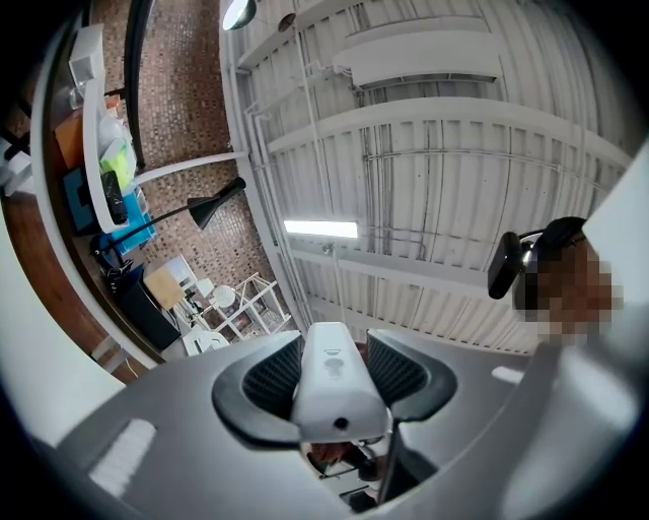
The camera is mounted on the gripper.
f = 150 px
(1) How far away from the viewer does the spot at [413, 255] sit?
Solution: 2.033 m
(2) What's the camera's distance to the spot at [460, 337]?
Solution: 2.106 m
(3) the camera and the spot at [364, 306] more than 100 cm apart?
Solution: yep
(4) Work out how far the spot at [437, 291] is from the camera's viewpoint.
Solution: 2.033 m
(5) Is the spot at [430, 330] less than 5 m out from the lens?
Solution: yep
